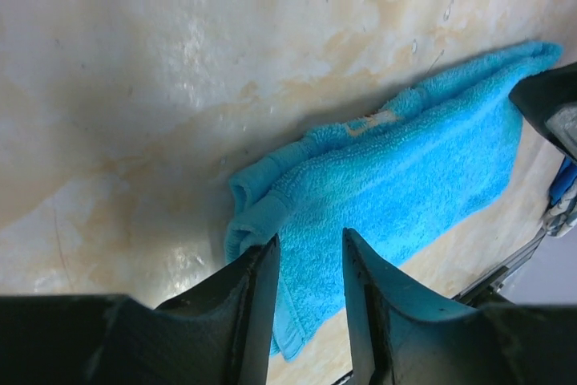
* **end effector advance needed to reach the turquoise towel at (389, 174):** 0.04 meters
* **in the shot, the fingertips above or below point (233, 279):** Above
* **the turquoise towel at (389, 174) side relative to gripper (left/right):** Right
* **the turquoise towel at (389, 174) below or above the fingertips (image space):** Above
